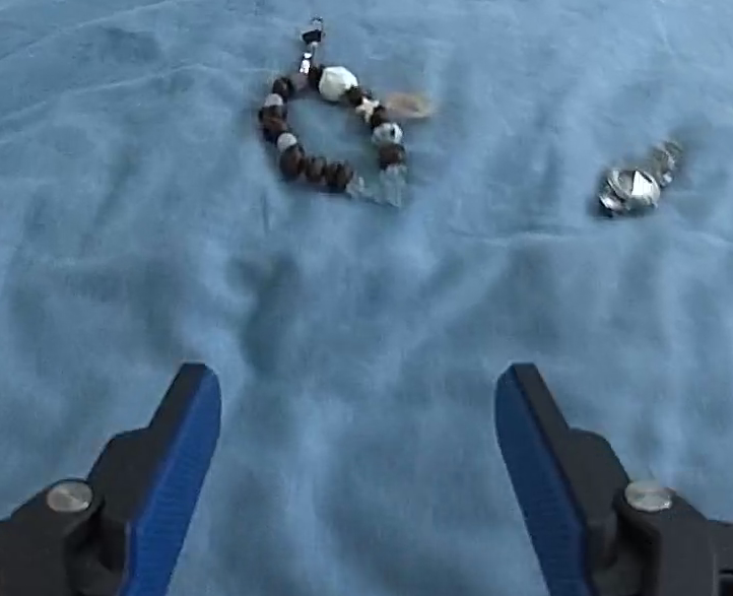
[request] Is it the case that the point at [431, 570] is closer to the camera than the point at [414, 289]?
[reply] yes
[request] Pick the farther one: the point at [158, 159] or the point at [8, 354].
[reply] the point at [158, 159]
[request] How far back from the lens is the point at [352, 190]?
[reply] 23 centimetres
[request] what is distance of the point at [155, 471] to the camera
[reply] 8 centimetres
[request] How far does the camera sit from the point at [457, 477]?
[reply] 18 centimetres
